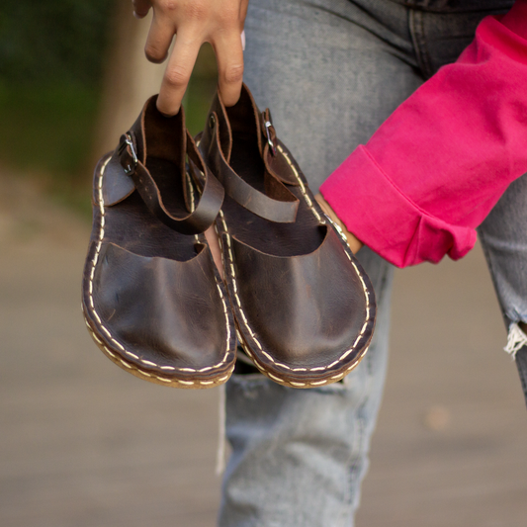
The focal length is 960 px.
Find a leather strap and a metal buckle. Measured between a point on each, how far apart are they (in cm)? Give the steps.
Leather strap: pixel (246, 189), depth ≈ 66.4 cm
Metal buckle: pixel (132, 151), depth ≈ 70.9 cm
Difference across the image ≈ 9.1 cm
Depth difference = 70.9 - 66.4 = 4.5 cm
Straight-line distance = √(difference across the image² + depth difference²) = √(9.1² + 4.5²) = 10.2 cm
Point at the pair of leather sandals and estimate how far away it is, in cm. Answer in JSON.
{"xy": [257, 243], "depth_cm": 71.1}
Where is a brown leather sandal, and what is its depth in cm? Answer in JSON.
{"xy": [285, 255], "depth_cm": 70.1}
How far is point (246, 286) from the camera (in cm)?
66.7
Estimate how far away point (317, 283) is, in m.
0.655
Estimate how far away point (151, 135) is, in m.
0.753
